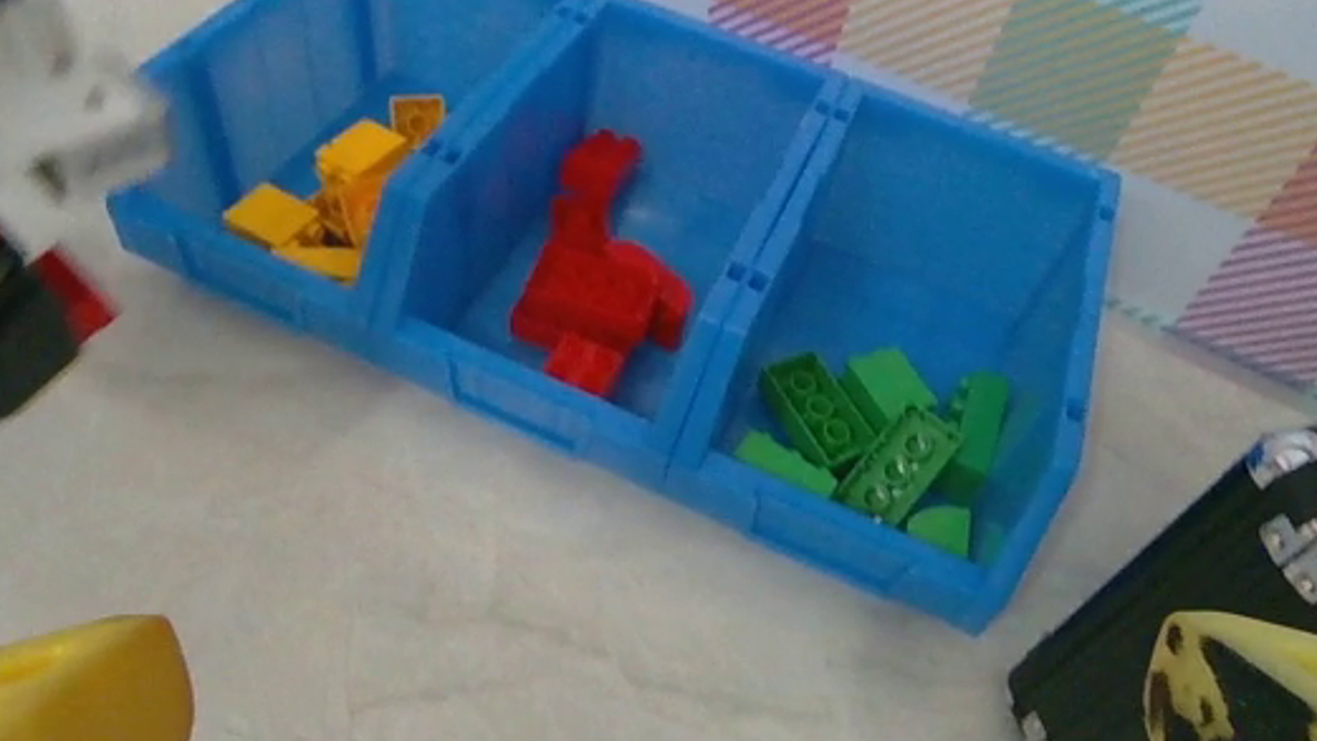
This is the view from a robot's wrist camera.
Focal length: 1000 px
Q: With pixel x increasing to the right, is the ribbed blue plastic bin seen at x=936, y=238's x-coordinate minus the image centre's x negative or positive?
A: positive
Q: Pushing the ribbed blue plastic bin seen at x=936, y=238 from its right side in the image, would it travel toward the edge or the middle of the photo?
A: the middle
